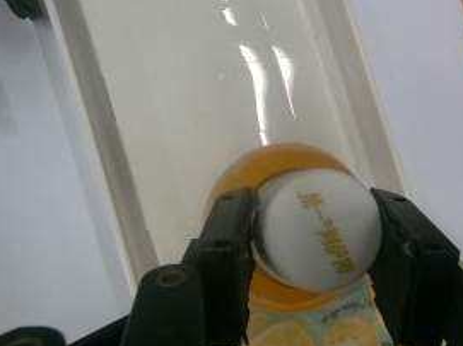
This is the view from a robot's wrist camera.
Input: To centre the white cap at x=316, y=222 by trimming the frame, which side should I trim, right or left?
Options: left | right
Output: left
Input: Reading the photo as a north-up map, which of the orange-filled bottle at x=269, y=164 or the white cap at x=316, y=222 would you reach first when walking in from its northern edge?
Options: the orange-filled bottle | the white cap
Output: the orange-filled bottle
